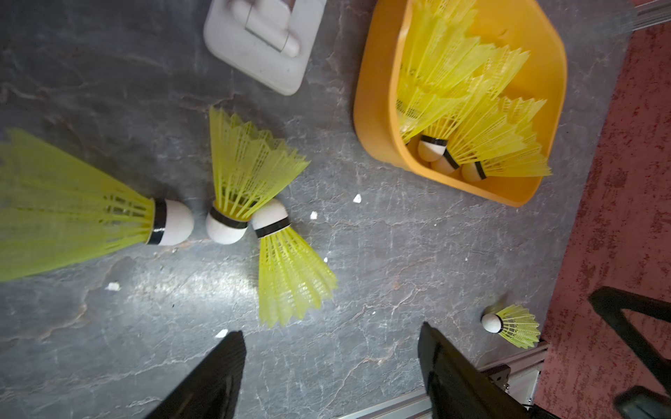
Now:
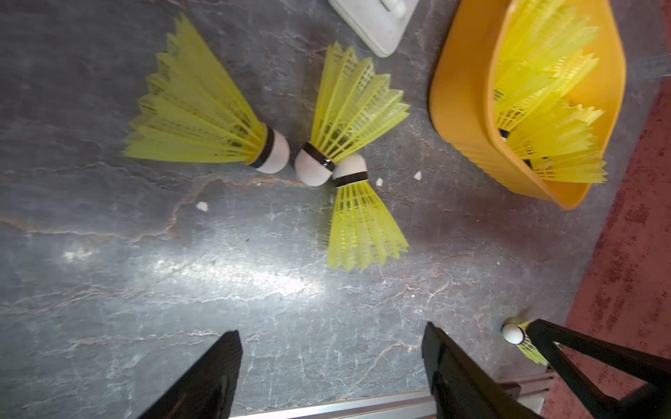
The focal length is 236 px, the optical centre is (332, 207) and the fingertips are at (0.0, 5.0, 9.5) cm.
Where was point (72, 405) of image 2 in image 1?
out of view
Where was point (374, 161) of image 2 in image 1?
[303, 197]
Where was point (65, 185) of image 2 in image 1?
out of view
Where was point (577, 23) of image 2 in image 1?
[469, 44]
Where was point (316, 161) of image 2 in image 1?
[221, 223]
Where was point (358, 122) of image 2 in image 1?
[250, 184]
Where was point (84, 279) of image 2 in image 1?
out of view
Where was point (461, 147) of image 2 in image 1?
[396, 165]
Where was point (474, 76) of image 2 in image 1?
[380, 105]
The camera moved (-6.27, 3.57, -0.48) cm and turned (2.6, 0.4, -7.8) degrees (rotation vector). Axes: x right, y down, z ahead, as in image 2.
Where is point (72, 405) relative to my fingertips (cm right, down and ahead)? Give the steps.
In image 1: out of view, so can't triangulate
Depth by eye ≈ 14.1 cm
Right of the camera ≈ -15.6 cm
Down from the camera ≈ 11.2 cm
Offset = (right, down, depth) - fingertips = (-15.6, 11.2, 14.1) - (0.0, 5.0, 9.5) = (-15.6, 6.2, 4.6) cm
If I closed now, would that point be between the fingertips? no
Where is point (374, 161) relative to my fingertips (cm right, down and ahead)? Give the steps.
In image 1: (303, 197)
Lens distortion: small
Without the rotation = (303, 197) rotated by (-2.6, -0.4, 7.8) degrees = (302, 204)
Shift in x = 302 - 374 = -72 px
Pixels from centre = 302 - 332 = -30 px
Depth = (focal length × move right - pixels from centre × move ahead) / shift = (236 × (-6.27) - (-30) × (-0.48)) / (-72) = (-1479.72 - 14.4) / (-72) = -1494.12 / (-72) = 20.8 cm
Right of the camera ≈ 3.7 cm
Down from the camera ≈ -3.8 cm
Offset = (right, down, depth) - fingertips = (3.7, -3.8, 20.8) - (0.0, 5.0, 9.5) = (3.7, -8.8, 11.3) cm
If I closed now, would that point be between the fingertips? no
